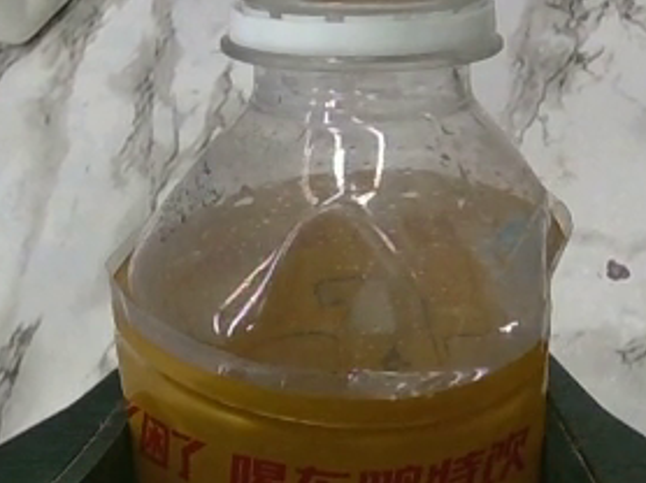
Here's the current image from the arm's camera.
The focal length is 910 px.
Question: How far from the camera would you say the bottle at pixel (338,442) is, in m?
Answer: 0.090

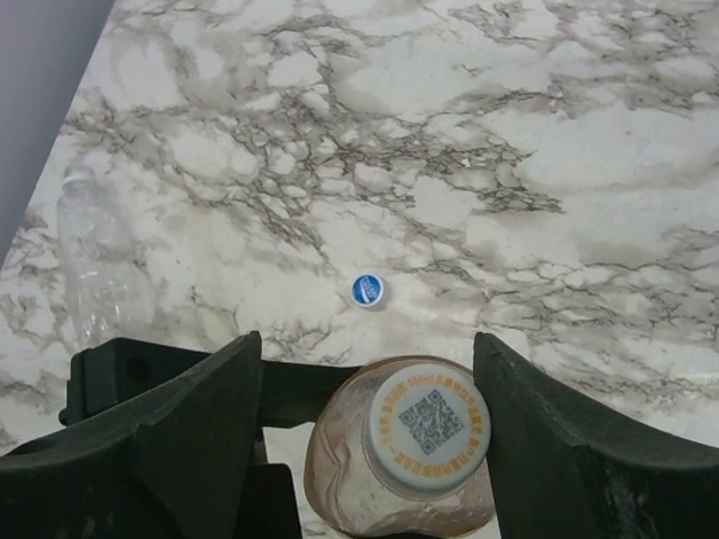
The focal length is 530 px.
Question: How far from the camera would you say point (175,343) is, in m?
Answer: 0.500

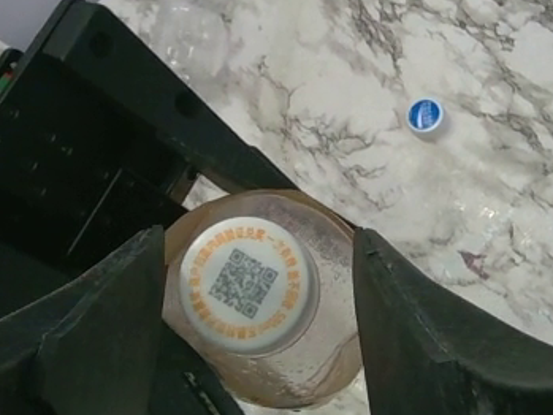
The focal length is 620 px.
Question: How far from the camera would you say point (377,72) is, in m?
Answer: 0.524

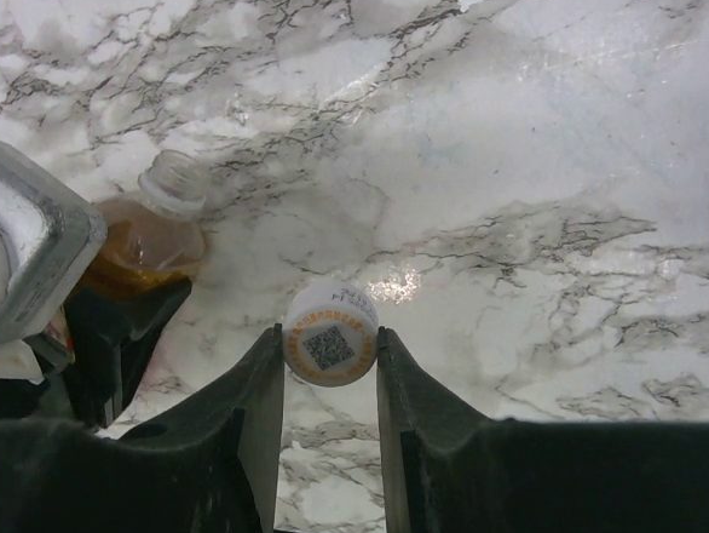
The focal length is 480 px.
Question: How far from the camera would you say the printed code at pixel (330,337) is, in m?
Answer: 0.138

